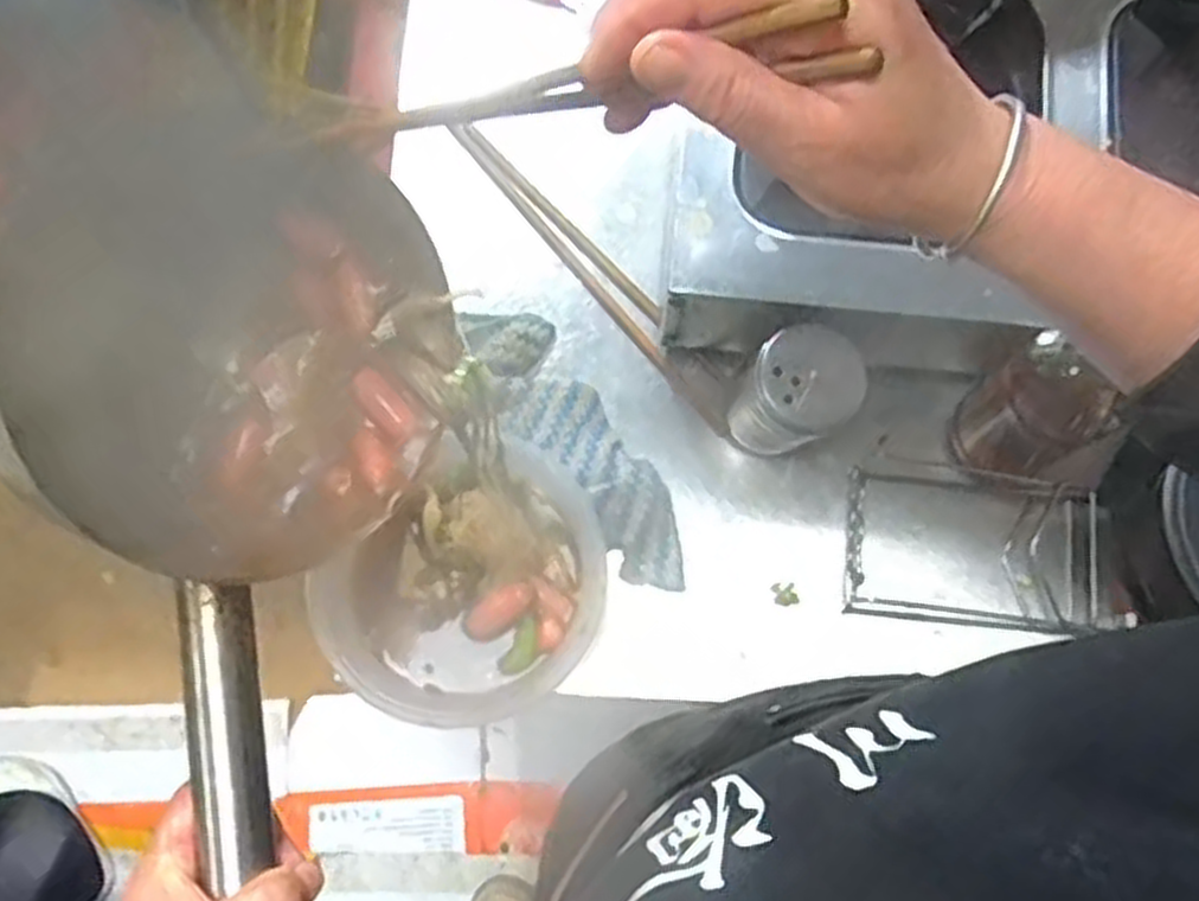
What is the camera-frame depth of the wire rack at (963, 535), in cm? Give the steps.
Edges: (845, 533), (1102, 562)
Physical span across the line of sight ≈ 17.0 cm
Apparent span = √((1102 − 845)² + (562 − 533)²) = 259 px
Focal length ≈ 950 px
Distance from the camera = focal length × physical span / apparent span = 950 × 17.0 / 259 = 62.4 cm
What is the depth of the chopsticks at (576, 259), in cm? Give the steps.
Edges: (449, 126), (729, 429)
Physical span across the line of sight ≈ 29.5 cm
Apparent span = √((729 − 449)² + (429 − 126)²) = 413 px
Distance from the camera = focal length × physical span / apparent span = 950 × 29.5 / 413 = 67.9 cm
